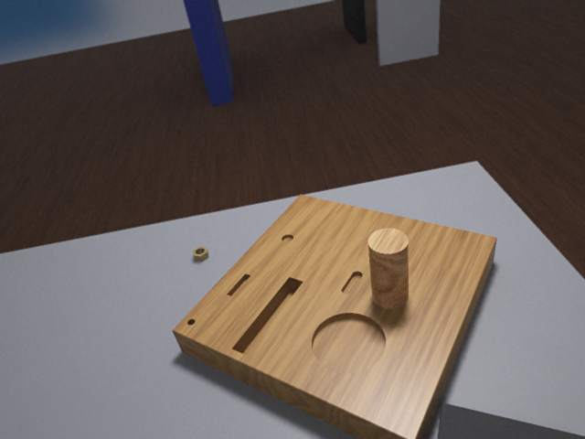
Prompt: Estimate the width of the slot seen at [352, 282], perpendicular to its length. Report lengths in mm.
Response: 8 millimeters

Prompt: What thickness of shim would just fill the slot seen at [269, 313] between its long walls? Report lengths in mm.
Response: 12 millimeters

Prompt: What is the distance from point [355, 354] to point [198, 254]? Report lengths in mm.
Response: 181 millimeters

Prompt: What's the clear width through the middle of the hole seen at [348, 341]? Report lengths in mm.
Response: 47 millimeters

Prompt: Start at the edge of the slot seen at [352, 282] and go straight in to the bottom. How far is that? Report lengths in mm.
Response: 4 millimeters

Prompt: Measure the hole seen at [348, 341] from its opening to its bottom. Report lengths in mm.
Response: 6 millimeters

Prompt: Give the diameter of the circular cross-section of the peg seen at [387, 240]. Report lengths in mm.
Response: 25 millimeters

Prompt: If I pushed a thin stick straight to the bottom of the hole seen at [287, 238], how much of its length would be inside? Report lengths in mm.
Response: 4 millimeters

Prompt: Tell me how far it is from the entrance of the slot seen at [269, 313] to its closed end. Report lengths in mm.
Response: 14 millimeters

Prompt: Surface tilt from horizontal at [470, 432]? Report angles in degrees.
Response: 0 deg

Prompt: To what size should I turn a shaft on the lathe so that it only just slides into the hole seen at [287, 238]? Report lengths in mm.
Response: 10 millimeters

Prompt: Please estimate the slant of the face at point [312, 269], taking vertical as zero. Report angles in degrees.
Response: 90 deg

